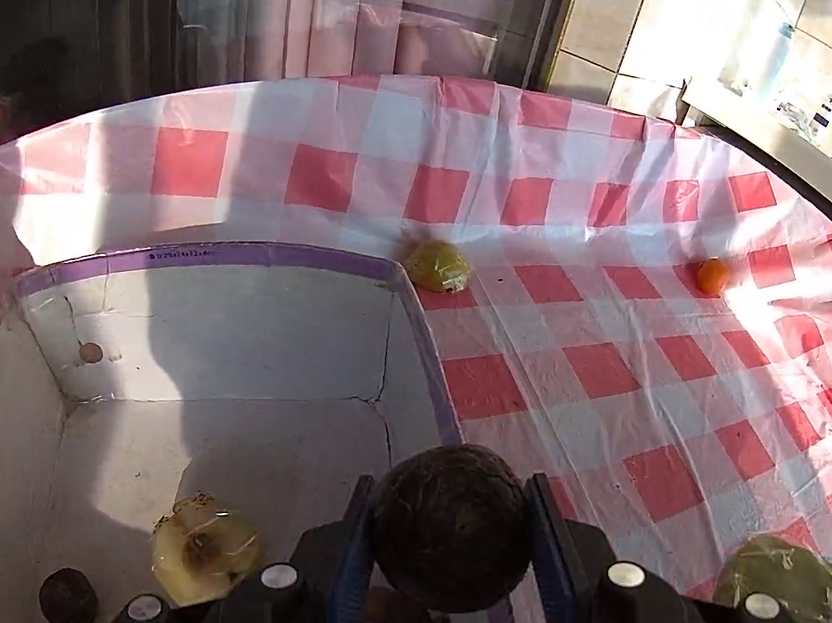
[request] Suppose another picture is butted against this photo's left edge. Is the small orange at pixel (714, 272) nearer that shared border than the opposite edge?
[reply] No
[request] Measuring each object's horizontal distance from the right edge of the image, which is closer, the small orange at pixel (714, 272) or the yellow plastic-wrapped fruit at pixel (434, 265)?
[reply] The small orange
